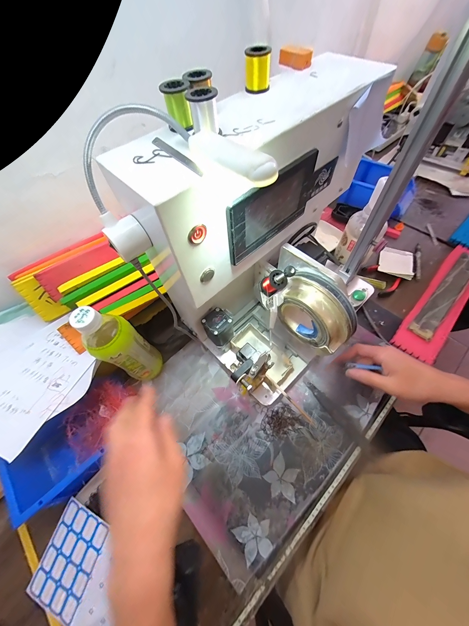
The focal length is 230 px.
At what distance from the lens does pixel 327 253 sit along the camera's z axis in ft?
1.771

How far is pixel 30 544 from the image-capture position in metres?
0.348

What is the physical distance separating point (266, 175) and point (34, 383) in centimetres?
45.8

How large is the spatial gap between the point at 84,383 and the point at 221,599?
35.5 centimetres

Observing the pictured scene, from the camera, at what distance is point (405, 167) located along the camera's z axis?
14.06 inches

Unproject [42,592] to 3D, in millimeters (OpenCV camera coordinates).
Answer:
(-264, 382, 317)

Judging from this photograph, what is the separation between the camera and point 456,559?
8.09 inches

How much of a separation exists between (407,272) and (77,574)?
0.782 m

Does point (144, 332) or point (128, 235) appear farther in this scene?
point (144, 332)

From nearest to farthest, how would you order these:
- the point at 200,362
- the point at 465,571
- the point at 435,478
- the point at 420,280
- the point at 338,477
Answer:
the point at 465,571
the point at 435,478
the point at 338,477
the point at 200,362
the point at 420,280

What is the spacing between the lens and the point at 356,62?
0.969 feet

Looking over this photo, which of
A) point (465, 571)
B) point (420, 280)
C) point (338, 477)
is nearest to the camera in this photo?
point (465, 571)

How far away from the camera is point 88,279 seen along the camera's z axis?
0.398m

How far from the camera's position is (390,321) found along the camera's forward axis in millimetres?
486

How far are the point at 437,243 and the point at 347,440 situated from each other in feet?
1.802

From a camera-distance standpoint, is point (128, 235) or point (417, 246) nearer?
point (128, 235)

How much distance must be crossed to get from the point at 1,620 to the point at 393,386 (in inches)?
24.73

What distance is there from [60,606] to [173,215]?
20.53 inches

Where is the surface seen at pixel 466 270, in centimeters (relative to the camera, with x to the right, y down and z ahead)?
(52.5, -9.6, 52.2)

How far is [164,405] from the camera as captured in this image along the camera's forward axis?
43.1 cm

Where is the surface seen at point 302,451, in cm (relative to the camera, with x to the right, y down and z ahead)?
(11.3, 22.8, 38.2)

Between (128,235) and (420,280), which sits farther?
(420,280)

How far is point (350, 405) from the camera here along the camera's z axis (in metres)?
0.412
